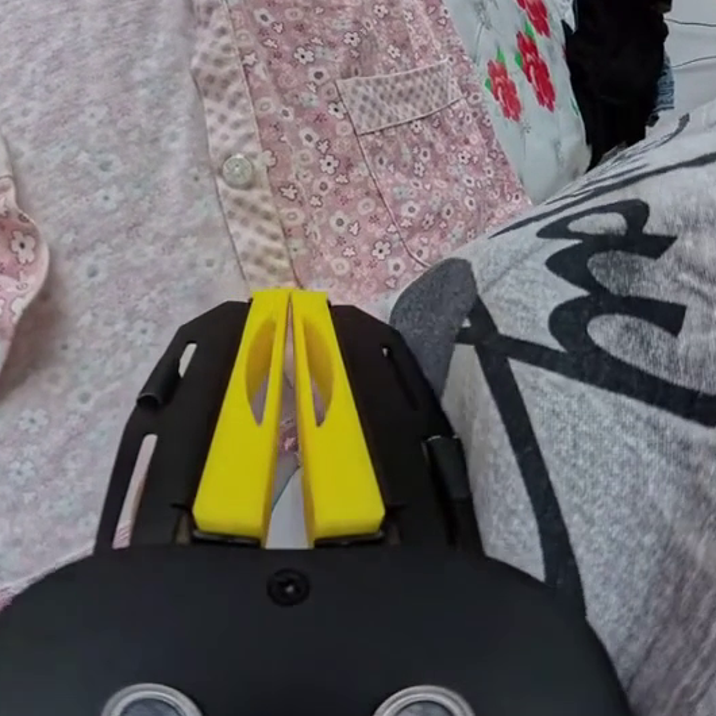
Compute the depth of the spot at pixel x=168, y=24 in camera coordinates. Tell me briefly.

About 11.0 cm.

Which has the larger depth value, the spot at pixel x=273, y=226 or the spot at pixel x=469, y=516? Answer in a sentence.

I think the spot at pixel x=273, y=226.

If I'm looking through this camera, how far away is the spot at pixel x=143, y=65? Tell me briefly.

Somewhere near 11.1 cm.

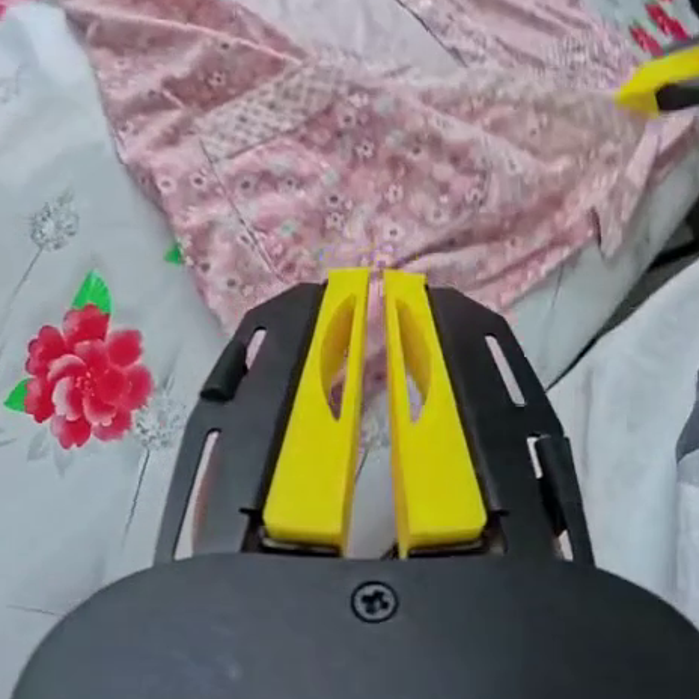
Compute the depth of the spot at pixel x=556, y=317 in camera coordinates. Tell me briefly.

About 23.8 cm.

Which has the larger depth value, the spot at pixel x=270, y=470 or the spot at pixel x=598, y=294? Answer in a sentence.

I think the spot at pixel x=598, y=294.

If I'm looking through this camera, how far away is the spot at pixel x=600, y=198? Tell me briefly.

Somewhere near 25.1 cm.

